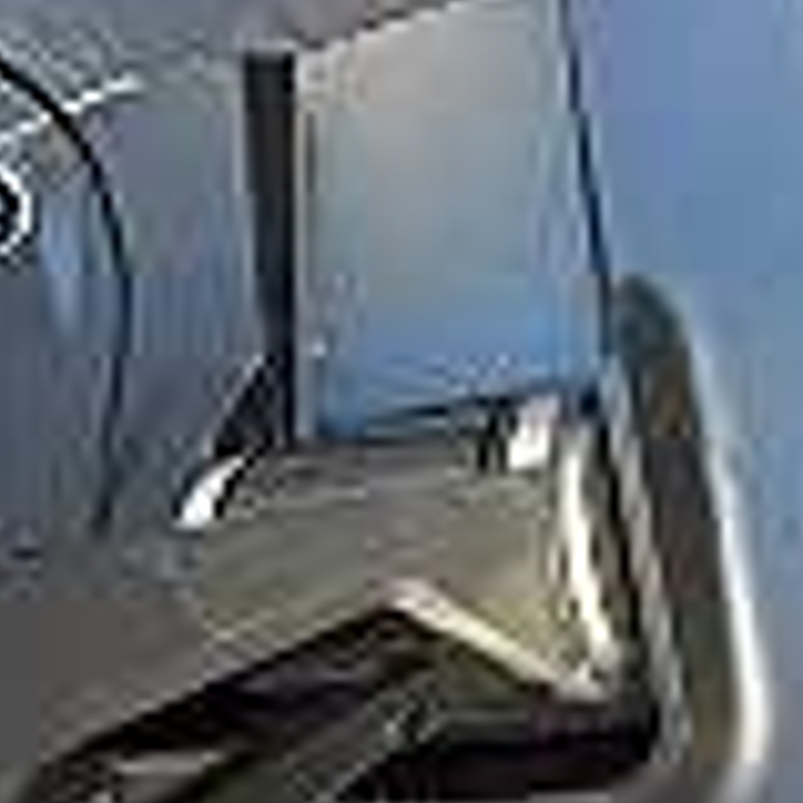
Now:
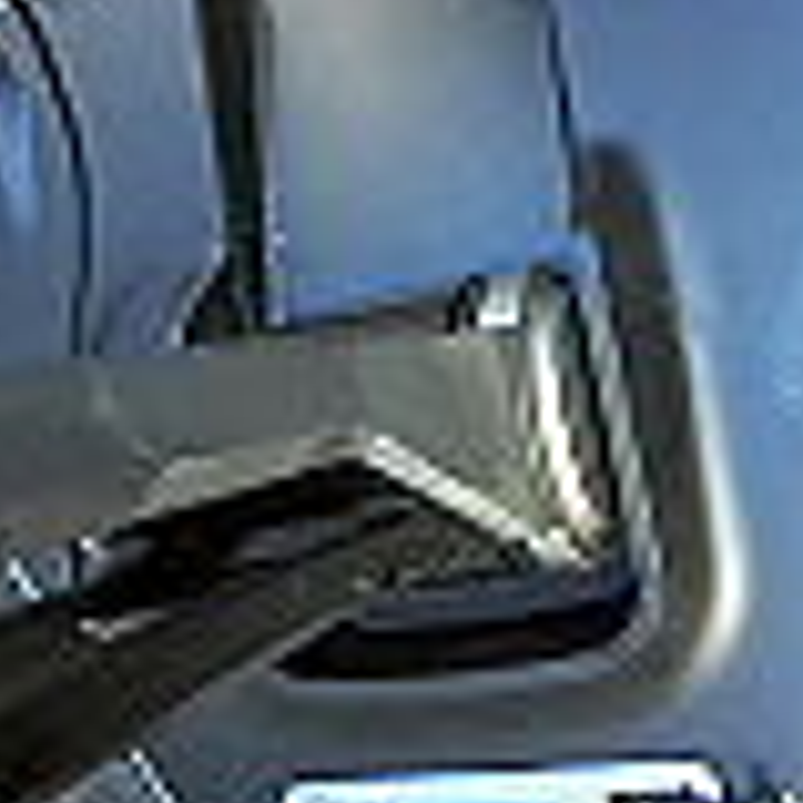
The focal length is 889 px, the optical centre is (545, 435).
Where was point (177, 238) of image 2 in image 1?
[213, 347]
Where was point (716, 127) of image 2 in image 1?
[746, 266]
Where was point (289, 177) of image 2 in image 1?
[326, 292]
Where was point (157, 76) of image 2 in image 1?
[204, 194]
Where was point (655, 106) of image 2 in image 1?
[687, 244]
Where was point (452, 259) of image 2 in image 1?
[483, 377]
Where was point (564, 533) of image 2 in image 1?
[584, 665]
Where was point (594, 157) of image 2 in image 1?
[624, 294]
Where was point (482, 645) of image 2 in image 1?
[501, 770]
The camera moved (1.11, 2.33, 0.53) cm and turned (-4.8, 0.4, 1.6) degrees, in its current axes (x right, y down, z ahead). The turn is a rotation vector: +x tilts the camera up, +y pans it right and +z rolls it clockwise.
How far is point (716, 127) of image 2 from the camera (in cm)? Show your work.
Match in image 1: (746, 266)
Lens distortion: small
Without the rotation = (746, 266) rotated by (4.8, -0.4, -1.6) degrees = (738, 182)
Disparity in y = 182 - 127 = 55 px
Pixels from centre = 182 - 435 = -253 px
Depth = (focal length * move down - pixels from centre * move ahead) / disparity = (889 * 2.33 - (-253) * 0.53) / 55 = (2071.37 - (-134.09)) / 55 = 2205.46 / 55 = 40.1 cm
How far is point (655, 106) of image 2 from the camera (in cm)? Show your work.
Match in image 1: (687, 244)
Lens distortion: small
Without the rotation = (687, 244) rotated by (4.8, -0.4, -1.6) degrees = (677, 161)
Disparity in y = 161 - 106 = 55 px
Pixels from centre = 161 - 435 = -274 px
Depth = (focal length * move down - pixels from centre * move ahead) / disparity = (889 * 2.33 - (-274) * 0.53) / 55 = (2071.37 - (-145.22)) / 55 = 2216.59 / 55 = 40.3 cm
